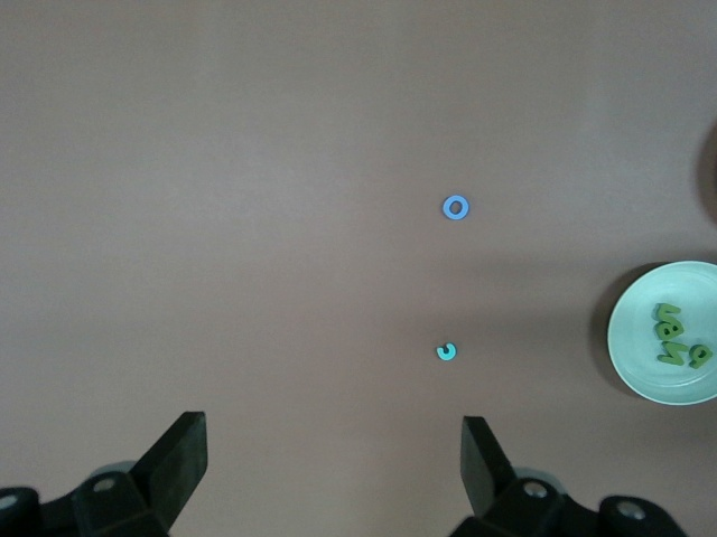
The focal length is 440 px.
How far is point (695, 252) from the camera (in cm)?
58.8
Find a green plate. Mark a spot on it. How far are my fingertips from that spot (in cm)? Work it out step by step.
Where the fingertips would meet: at (334, 437), depth ≈ 16.4 cm
Green plate: at (686, 284), depth ≈ 58.7 cm
Forward = object depth − fingertip depth = 58.7 − 16.4 = 42.3 cm
Right of the fingertips ≈ 45.2 cm
Down from the fingertips ≈ -4.7 cm
Total distance = √(forward² + right² + down²) = √(42.3² + 45.2² + (-4.7)²) = 62.1 cm
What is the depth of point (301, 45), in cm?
58.1
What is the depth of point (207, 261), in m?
0.623
